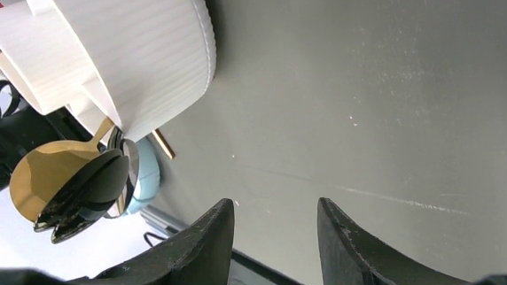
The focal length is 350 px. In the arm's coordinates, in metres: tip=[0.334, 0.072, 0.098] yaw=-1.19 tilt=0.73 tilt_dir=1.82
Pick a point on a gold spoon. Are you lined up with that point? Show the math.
Gold spoon: pixel (48, 167)
Where the gripper would land if it went straight down: (377, 113)
Gap right in the picture ≈ -0.085 m
Gap up in the picture ≈ 0.007 m (measured in the arm's xy plane; from this camera angle, the point appears below the landing spot)
Picture right, in the arm's axes = (cos(yaw), sin(yaw)) = (cos(-1.19), sin(-1.19)) = (0.372, -0.928)
Picture up, in the arm's axes = (-sin(yaw), cos(yaw)) = (0.928, 0.372)
Move = gap right * picture right + gap up * picture up = -0.085 * (0.372, -0.928) + 0.007 * (0.928, 0.372) = (-0.025, 0.081) m
Target = tip + move = (0.334, 0.072) + (-0.025, 0.081) = (0.309, 0.153) m
Distance to move = sqrt((-0.025)^2 + 0.081^2) = 0.085 m
Lined up (within 0.02 m)? 0.085 >= 0.02, so no
